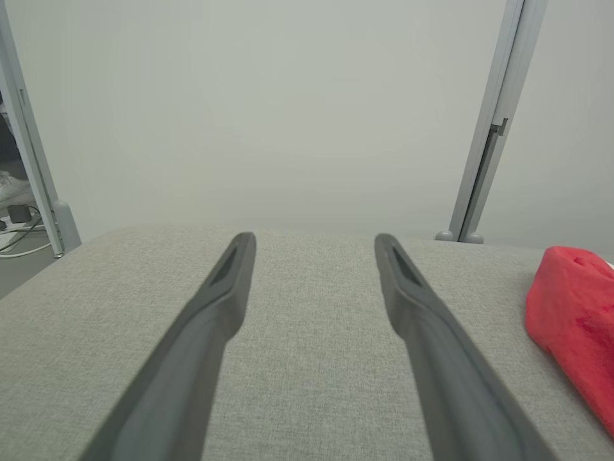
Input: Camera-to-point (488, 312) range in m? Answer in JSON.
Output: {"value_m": 0.294}
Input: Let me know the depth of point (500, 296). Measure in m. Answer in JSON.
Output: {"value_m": 0.316}
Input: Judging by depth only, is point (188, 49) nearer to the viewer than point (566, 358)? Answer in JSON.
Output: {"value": false}
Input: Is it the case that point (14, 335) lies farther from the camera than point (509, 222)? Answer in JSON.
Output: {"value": false}
